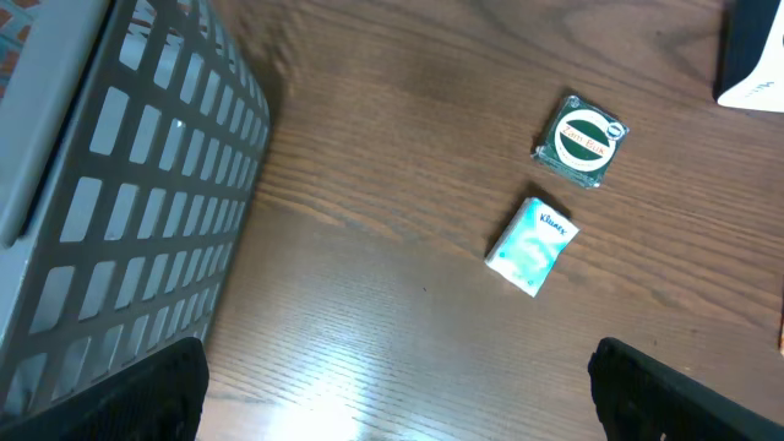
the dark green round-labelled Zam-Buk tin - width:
6.3 cm
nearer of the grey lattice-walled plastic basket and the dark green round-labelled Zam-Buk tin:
the grey lattice-walled plastic basket
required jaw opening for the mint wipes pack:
4.9 cm
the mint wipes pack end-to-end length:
7.2 cm
